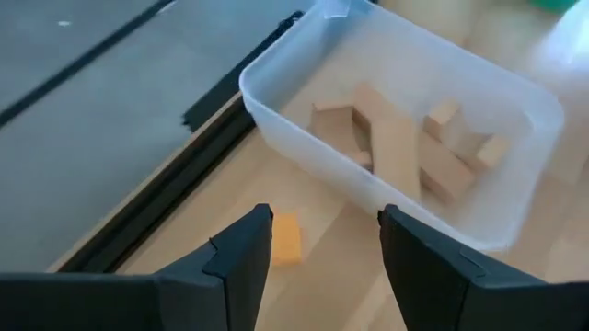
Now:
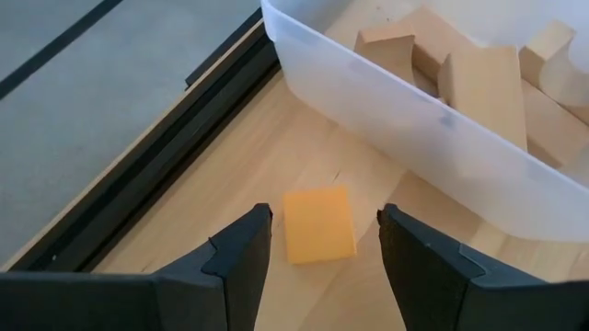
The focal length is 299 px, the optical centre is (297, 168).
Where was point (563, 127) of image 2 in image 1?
[456, 171]
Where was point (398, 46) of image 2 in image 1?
[341, 112]
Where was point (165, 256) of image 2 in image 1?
[169, 262]
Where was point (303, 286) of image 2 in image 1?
[269, 284]
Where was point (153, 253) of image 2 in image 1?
[161, 260]
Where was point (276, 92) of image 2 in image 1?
[254, 142]
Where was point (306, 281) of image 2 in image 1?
[271, 281]
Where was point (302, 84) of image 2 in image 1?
[272, 139]
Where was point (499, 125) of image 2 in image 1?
[402, 171]
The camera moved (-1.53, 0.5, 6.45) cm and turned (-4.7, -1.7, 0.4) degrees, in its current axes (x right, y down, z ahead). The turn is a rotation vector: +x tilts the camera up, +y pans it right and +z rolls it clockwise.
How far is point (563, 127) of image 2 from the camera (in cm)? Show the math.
Same point in image 1: (456, 171)
Lens distortion: small
Without the rotation = (456, 171) rotated by (4.7, 1.7, -0.4) degrees = (468, 145)
Shift in x = 468 - 563 = -95 px
Pixels from centre = 468 - 297 = 171 px
Depth = (focal length * move right - pixels from centre * move ahead) / shift = (299 * (-1.53) - 171 * 6.45) / (-95) = (-457.47 - 1102.95) / (-95) = -1560.42 / (-95) = 16.4 cm
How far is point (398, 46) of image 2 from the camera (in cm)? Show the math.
Same point in image 1: (341, 112)
Lens distortion: small
Without the rotation = (341, 112) rotated by (4.7, 1.7, -0.4) degrees = (351, 85)
Shift in x = 351 - 398 = -47 px
Pixels from centre = 351 - 297 = 54 px
Depth = (focal length * move right - pixels from centre * move ahead) / shift = (299 * (-1.53) - 54 * 6.45) / (-47) = (-457.47 - 348.3) / (-47) = -805.77 / (-47) = 17.1 cm
